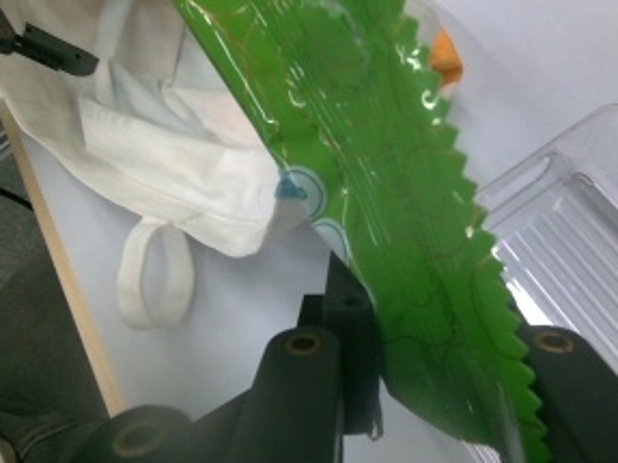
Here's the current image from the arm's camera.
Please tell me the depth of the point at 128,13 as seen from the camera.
38.4 centimeters
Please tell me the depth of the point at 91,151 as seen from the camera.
35.5 centimeters
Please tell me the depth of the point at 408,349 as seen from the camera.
8.0 centimeters
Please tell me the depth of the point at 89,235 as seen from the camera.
38.9 centimeters
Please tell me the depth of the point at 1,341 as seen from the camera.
48.0 centimeters
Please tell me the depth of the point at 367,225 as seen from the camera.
7.8 centimeters
